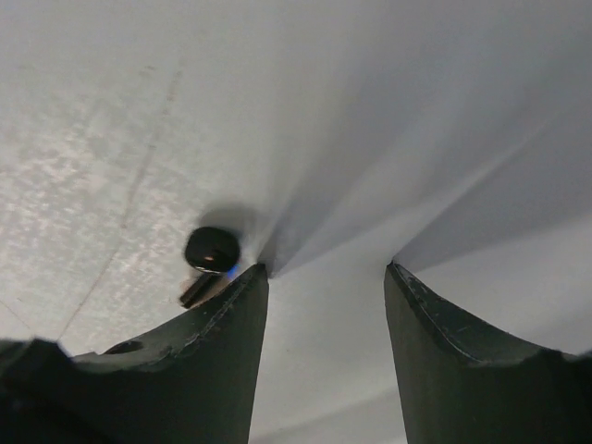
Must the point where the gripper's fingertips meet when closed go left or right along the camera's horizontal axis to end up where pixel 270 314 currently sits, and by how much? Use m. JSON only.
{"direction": "left", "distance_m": 0.022}

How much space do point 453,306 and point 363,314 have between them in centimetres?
7.5

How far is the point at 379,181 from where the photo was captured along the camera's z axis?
11.7cm

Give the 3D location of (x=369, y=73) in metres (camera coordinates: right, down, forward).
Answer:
(0.018, -0.035, 0.094)

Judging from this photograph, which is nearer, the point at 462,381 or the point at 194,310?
the point at 462,381

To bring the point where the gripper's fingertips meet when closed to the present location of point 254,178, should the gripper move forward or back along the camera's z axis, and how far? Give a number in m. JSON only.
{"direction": "back", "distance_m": 0.030}

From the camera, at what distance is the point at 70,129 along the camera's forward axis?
0.111 meters

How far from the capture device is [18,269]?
15.8 cm

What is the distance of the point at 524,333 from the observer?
172 mm

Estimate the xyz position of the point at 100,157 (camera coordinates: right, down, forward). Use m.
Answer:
(-0.055, -0.018, 0.118)

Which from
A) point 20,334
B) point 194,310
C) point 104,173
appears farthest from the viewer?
point 20,334

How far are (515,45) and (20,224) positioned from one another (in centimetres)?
15.7

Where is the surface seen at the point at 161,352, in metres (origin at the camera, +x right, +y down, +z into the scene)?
(-0.022, 0.022, 0.067)

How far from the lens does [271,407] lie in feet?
0.807

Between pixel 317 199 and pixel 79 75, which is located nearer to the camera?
pixel 79 75

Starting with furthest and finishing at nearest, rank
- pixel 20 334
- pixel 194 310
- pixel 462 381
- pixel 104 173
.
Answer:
pixel 20 334
pixel 104 173
pixel 194 310
pixel 462 381

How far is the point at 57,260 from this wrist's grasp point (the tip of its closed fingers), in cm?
9.9

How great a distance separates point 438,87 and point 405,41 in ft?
0.048

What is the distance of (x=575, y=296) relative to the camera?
0.151 metres

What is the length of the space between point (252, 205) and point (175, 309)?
72mm

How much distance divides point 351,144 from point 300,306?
0.081 m

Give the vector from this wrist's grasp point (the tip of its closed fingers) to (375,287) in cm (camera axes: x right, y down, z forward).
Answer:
(2.0, 0.8, 0.4)

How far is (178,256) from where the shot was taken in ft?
0.483

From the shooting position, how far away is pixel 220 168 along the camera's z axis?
117mm

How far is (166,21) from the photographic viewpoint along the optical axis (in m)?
0.089

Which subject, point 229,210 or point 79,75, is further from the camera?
point 229,210
